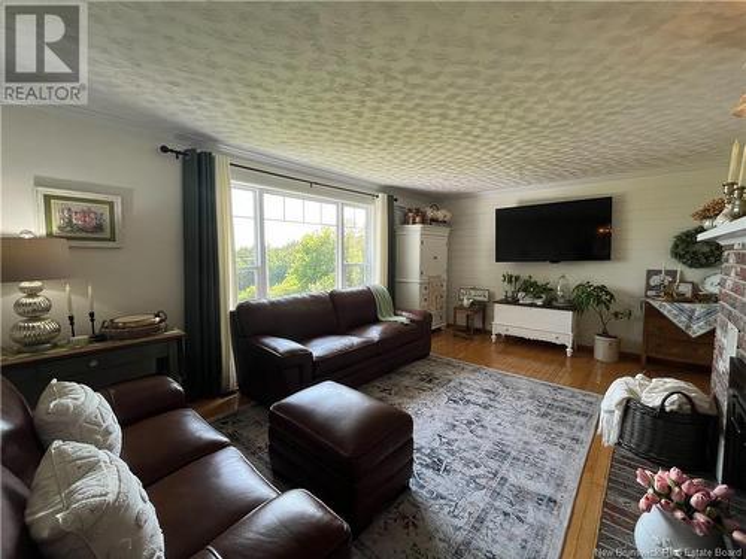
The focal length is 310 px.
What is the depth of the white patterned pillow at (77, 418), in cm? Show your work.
Edges: (33, 414), (121, 427)
Actual size ≈ 33.4 cm
Size in pixels = √((121 − 33)² + (427 − 414)²) = 89 px
Distance = focal length × actual size ÷ size in pixels = 310 × 33.4 ÷ 89 = 116.3 cm
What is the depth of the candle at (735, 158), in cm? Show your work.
Edges: (738, 140), (731, 182)
Actual size ≈ 23.6 cm
Size in pixels = √((738 − 731)² + (182 − 140)²) = 43 px
Distance = focal length × actual size ÷ size in pixels = 310 × 23.6 ÷ 43 = 170.1 cm
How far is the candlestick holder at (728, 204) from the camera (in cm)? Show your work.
Edges: (732, 181), (719, 225)
Actual size ≈ 26.8 cm
Size in pixels = √((732 − 719)² + (225 − 181)²) = 46 px
Distance = focal length × actual size ÷ size in pixels = 310 × 26.8 ÷ 46 = 180.6 cm
